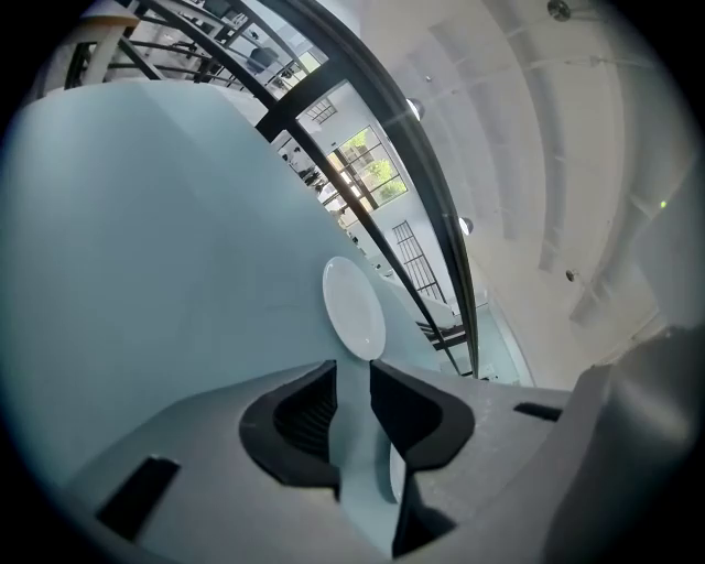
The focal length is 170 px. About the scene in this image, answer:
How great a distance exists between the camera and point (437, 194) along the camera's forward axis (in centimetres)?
38.2

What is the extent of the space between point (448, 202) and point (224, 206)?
489 millimetres

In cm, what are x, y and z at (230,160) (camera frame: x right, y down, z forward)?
(-13.8, -13.5, 13.7)

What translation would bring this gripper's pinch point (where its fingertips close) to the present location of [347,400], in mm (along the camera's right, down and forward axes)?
(-15, 70, 40)

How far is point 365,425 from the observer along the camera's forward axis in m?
0.151

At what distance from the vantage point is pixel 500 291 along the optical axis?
11.833 ft

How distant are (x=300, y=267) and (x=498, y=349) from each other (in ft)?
21.767

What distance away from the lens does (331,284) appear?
20.1 centimetres

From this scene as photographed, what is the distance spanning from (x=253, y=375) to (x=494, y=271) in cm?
559.8

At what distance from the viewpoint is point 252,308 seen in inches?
4.40

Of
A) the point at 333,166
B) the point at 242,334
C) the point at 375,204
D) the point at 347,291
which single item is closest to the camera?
the point at 242,334

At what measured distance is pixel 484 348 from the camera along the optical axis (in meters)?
4.514

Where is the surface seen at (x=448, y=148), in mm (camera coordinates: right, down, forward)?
(2852, -4009, 3840)

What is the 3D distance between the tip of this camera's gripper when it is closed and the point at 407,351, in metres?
0.313

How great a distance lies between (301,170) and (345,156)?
5.924ft

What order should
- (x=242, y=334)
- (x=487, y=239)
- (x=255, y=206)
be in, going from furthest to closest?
(x=487, y=239) > (x=255, y=206) > (x=242, y=334)

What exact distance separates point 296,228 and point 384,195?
7656mm

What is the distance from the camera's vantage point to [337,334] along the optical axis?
0.606ft

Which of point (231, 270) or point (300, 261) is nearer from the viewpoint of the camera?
point (231, 270)

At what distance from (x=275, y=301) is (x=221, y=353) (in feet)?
0.198

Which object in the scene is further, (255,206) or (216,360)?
(255,206)

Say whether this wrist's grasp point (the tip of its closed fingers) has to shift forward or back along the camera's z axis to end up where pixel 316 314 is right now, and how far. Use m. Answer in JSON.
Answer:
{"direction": "forward", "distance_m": 0.060}

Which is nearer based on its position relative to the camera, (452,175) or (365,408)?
(365,408)

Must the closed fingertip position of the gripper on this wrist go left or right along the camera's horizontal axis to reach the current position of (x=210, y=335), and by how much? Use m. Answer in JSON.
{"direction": "left", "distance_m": 0.094}

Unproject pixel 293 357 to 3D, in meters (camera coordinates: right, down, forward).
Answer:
(-0.049, 0.062, 0.124)

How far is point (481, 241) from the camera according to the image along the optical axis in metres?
4.576

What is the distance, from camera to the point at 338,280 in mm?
225
